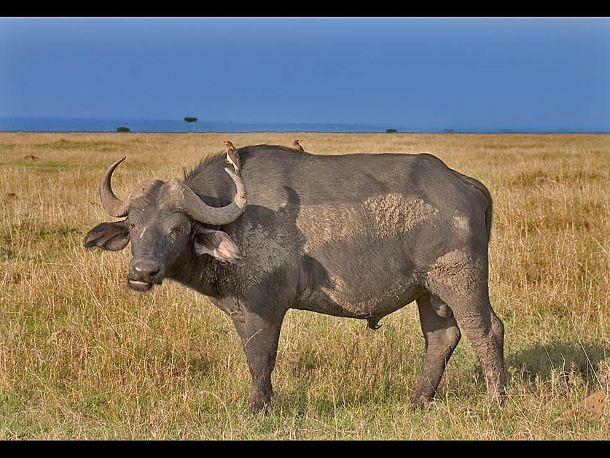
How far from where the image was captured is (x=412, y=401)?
528 inches

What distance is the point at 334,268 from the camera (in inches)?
477

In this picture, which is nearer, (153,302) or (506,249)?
(153,302)

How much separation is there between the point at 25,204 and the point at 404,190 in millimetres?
17122

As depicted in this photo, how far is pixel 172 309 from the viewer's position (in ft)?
54.8

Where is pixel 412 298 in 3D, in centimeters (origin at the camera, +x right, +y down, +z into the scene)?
(96, 62, 1307)

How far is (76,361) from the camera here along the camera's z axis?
1435cm

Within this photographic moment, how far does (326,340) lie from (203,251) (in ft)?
13.3

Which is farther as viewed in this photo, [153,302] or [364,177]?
[153,302]

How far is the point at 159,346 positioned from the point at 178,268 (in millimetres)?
3227

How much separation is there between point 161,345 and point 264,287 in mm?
3240

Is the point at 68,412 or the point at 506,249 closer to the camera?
the point at 68,412

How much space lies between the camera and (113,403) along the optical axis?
12713 mm

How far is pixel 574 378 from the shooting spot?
1350cm

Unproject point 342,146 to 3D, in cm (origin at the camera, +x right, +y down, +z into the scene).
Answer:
(175, -382, 6731)

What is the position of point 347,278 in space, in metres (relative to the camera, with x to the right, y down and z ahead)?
(0.36, 0.42, 12.16)

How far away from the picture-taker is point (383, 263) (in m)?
12.2

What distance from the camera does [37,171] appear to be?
43.3 metres

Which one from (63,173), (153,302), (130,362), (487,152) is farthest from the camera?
(487,152)

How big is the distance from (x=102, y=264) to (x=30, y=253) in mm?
3551

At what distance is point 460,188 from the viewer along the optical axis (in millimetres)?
12819

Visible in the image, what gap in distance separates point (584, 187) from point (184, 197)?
22.8 m

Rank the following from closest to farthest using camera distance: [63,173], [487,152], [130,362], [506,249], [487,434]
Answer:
[487,434] < [130,362] < [506,249] < [63,173] < [487,152]
